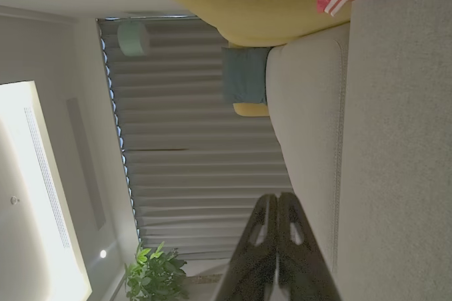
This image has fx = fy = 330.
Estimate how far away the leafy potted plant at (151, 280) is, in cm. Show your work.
Physical size ~ 66.3 cm
Edges: (129, 299), (179, 259)
Size in the image = sqrt((179 - 129)**2 + (299 - 259)**2) = 64 px
Depth = focal length * physical size / size in the image = 330 * 66.3 / 64 = 341.9 cm
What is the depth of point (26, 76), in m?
2.73
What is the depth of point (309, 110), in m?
0.75
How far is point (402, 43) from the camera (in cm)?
23.0
